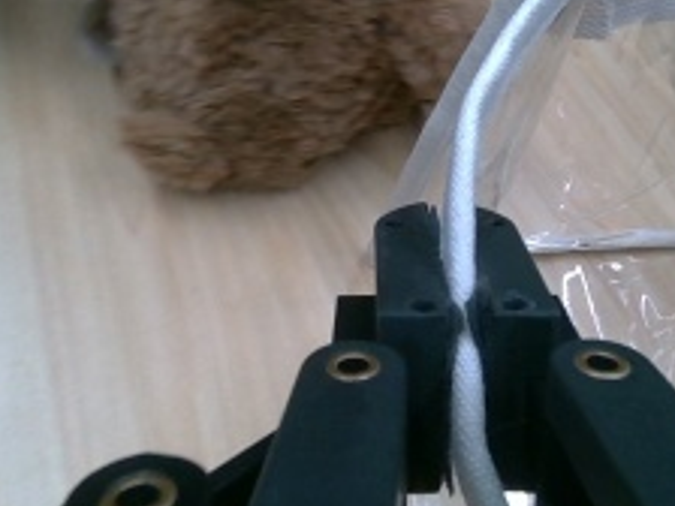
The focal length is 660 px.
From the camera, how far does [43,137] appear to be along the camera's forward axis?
0.318 meters

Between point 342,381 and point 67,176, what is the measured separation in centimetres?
27.4

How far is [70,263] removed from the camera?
0.940ft

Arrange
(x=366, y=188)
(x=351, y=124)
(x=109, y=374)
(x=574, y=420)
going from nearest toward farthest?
(x=574, y=420) → (x=109, y=374) → (x=351, y=124) → (x=366, y=188)

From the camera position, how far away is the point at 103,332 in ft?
0.895

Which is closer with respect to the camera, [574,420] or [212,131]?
[574,420]

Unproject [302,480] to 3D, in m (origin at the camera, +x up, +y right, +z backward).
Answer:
(-0.019, -0.003, -0.056)

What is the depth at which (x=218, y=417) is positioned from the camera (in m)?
0.262

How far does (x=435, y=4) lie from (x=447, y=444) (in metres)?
0.217

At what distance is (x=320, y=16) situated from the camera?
253 mm

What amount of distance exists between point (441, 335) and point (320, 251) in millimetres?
229

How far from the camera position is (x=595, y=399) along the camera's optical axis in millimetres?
64

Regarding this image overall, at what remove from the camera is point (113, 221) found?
0.983 ft

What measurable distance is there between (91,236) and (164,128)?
0.195 feet

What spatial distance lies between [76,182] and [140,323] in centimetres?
7.9

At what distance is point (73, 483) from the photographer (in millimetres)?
243

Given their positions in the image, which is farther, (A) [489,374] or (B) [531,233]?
(B) [531,233]

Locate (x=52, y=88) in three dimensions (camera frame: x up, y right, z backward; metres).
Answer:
(0.082, -0.141, -0.333)

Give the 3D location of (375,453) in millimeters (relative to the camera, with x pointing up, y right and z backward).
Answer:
(-18, 3, -59)

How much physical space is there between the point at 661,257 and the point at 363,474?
32.5cm

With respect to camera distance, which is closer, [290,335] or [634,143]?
[290,335]

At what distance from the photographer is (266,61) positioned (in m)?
0.262

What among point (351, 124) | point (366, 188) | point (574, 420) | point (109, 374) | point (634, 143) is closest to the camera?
point (574, 420)
